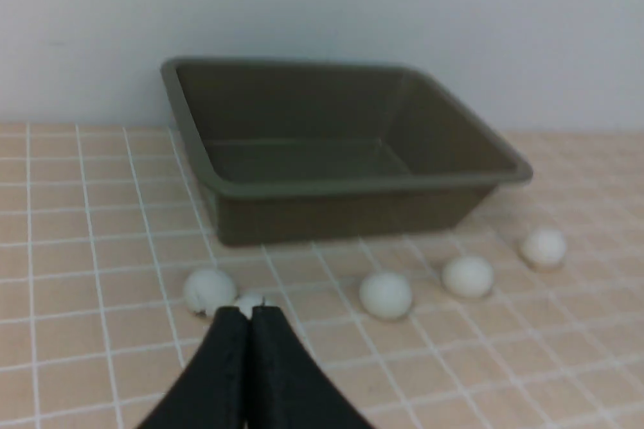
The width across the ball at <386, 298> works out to 3.8 centimeters.
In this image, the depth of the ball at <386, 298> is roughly 43.7 centimeters.
